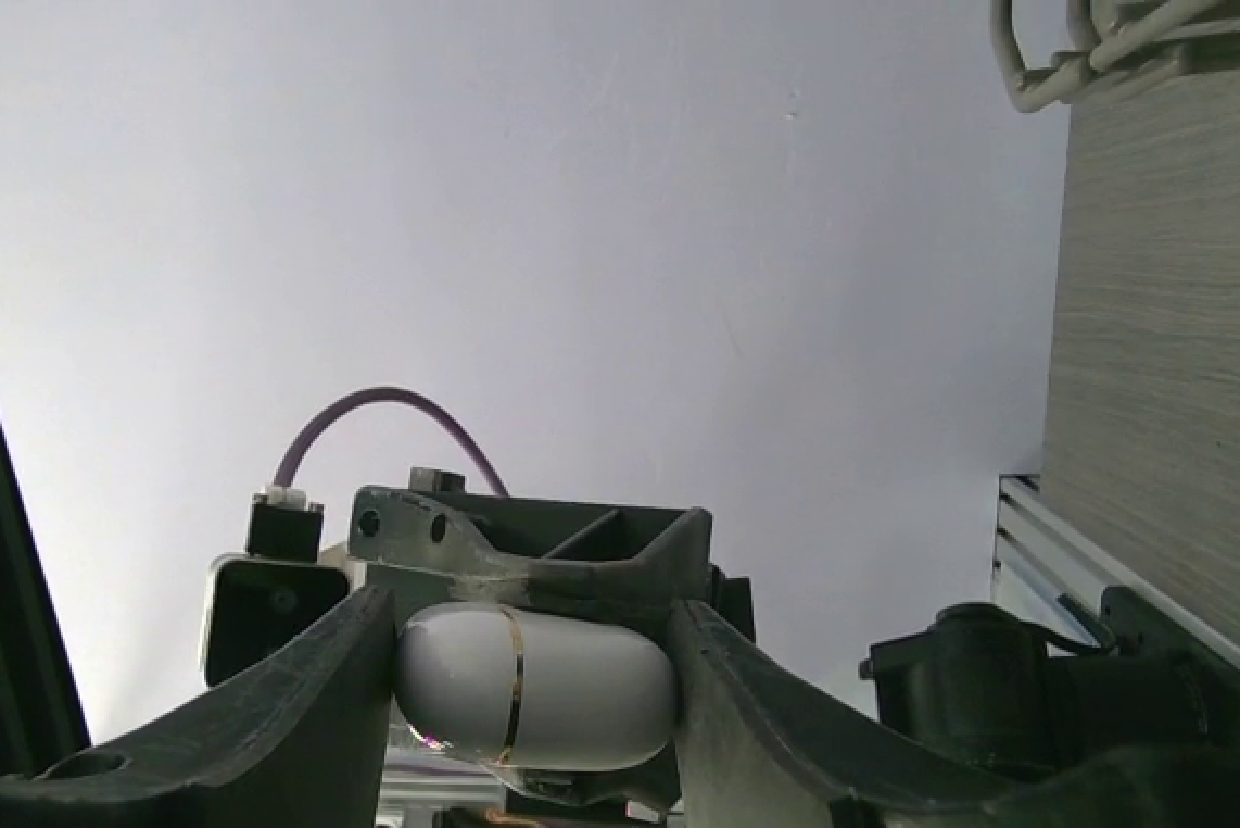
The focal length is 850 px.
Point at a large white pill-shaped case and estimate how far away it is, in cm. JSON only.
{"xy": [498, 683], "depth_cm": 12.2}
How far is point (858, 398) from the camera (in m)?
0.689
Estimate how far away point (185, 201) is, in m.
0.727
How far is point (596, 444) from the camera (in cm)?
73.8
